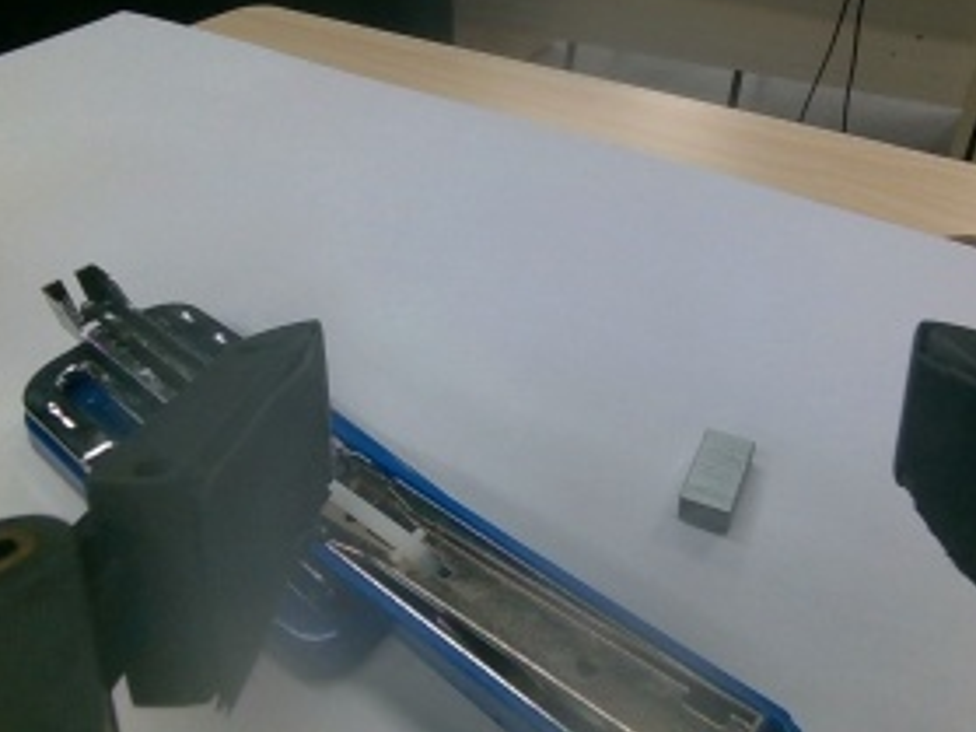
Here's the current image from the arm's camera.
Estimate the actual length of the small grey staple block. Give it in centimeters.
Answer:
2.5 cm
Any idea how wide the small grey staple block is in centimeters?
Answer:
1.3 cm
